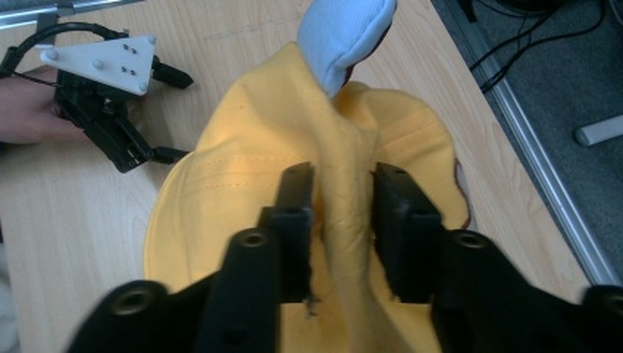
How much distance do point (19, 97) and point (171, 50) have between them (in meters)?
0.17

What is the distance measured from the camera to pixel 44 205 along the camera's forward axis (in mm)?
340

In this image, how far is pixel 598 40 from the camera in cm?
129.9

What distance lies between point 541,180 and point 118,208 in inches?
49.65

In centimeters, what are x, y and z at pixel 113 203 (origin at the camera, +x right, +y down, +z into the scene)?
(-21.7, 3.0, 34.9)

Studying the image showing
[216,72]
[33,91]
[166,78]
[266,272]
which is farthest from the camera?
[216,72]

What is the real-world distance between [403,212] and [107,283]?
35.8 cm

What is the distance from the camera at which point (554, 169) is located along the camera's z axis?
111.8cm

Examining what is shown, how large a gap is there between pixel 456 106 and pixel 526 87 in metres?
1.01

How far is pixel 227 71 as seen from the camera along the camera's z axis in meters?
0.41

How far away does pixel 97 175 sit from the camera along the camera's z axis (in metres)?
0.35

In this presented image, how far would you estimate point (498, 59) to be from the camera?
121.4 cm

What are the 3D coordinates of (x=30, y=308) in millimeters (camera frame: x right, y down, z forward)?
(-278, 131, 315)

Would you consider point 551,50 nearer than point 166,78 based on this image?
No

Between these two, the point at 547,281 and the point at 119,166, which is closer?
the point at 119,166

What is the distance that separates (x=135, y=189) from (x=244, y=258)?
345 millimetres

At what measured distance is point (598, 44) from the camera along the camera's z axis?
1293 millimetres

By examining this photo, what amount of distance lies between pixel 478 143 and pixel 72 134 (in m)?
0.47

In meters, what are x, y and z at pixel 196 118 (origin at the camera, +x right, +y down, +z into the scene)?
(-0.141, -0.071, 0.392)

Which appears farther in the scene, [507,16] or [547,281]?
[507,16]

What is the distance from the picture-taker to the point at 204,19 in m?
0.43

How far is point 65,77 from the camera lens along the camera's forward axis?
0.27 meters

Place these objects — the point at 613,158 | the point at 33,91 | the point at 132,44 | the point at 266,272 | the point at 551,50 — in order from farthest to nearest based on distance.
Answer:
the point at 551,50, the point at 613,158, the point at 33,91, the point at 132,44, the point at 266,272
